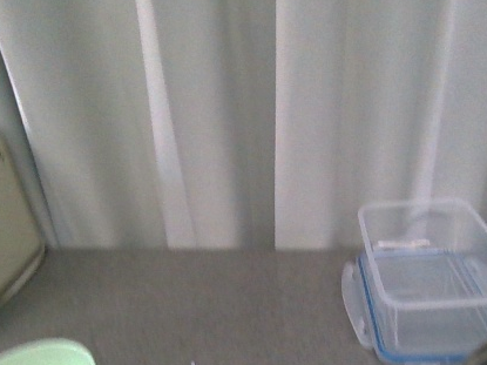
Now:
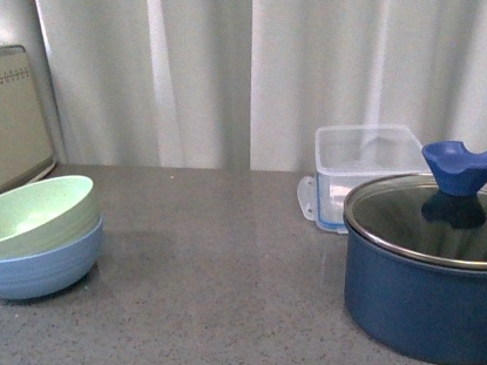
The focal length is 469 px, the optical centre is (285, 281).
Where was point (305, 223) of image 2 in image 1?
[361, 350]
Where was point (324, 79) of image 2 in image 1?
[363, 144]
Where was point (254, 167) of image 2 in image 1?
[280, 244]
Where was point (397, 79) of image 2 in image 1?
[454, 145]
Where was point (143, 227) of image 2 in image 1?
[159, 362]
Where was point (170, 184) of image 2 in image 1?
[184, 278]
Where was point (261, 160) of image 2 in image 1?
[287, 235]
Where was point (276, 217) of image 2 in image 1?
[321, 337]
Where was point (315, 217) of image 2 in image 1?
[373, 343]
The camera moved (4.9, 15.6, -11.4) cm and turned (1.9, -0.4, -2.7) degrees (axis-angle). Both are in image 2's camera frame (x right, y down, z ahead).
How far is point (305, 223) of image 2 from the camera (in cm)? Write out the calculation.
Match in image 1: (361, 350)
Lens distortion: small
Without the rotation = (361, 350) rotated by (-1.9, 0.4, 2.7) degrees = (361, 370)
Disparity in y = 370 − 223 = 147 px
Pixels from centre = 370 − 281 = 89 px
Depth = (focal length × move down − pixels from centre × move ahead) / disparity = (469 × 15.6 − 89 × (-11.4)) / 147 = (7316.4 − (-1014.6)) / 147 = 8331 / 147 = 56.7 cm
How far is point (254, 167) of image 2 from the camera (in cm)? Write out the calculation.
Match in image 1: (280, 244)
Lens distortion: small
Without the rotation = (280, 244) rotated by (-1.9, 0.4, 2.7) degrees = (285, 259)
Disparity in y = 259 − 167 = 92 px
Pixels from centre = 259 − 281 = -22 px
Depth = (focal length × move down − pixels from centre × move ahead) / disparity = (469 × 15.6 − (-22) × (-11.4)) / 92 = (7316.4 − 250.8) / 92 = 7065.6 / 92 = 76.8 cm
